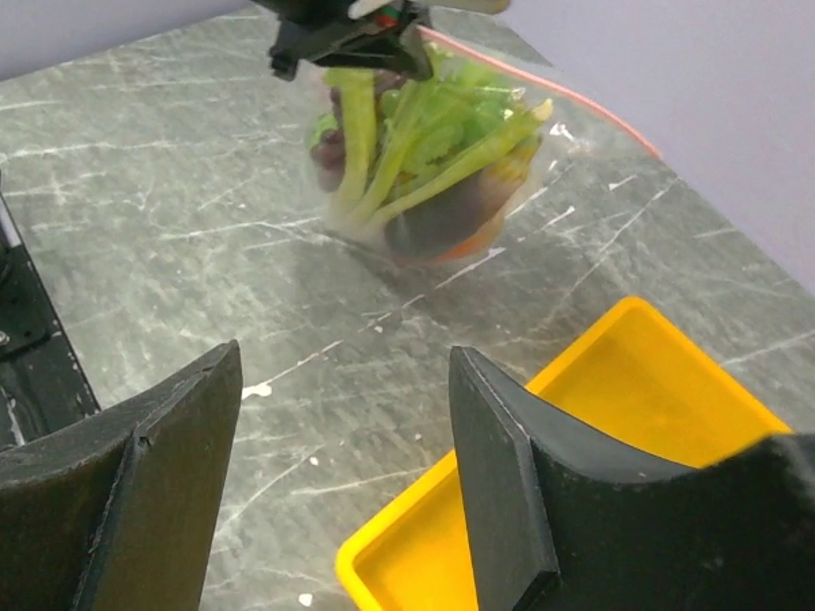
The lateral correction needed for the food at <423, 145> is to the right.
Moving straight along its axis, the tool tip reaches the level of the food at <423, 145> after 0.25 m.
